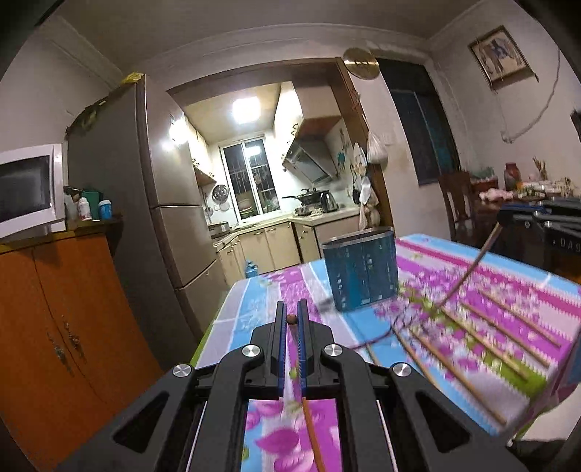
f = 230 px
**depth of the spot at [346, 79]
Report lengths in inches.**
58.4 inches

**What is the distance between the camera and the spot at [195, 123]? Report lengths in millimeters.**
2450 millimeters

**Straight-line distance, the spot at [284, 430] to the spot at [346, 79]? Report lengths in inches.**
80.7 inches

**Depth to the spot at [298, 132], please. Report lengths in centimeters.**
211.4 centimeters

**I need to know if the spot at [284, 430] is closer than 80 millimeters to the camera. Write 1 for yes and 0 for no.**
0

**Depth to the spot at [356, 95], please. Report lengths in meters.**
1.503 meters

